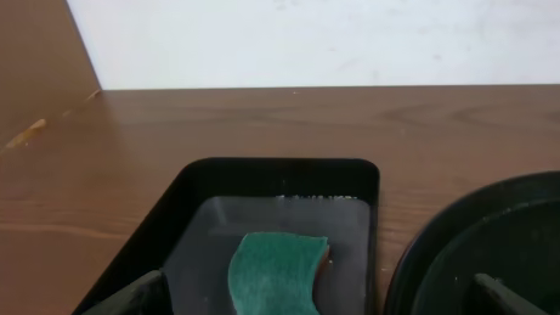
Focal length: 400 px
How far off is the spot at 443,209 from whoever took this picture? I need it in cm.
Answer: 31.4 cm
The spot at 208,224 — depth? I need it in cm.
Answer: 37.8 cm
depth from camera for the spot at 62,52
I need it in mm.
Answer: 660 mm
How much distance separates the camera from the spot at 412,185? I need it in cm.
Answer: 38.3 cm
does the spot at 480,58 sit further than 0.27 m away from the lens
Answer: yes
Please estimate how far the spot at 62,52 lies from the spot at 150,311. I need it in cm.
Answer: 68.3 cm
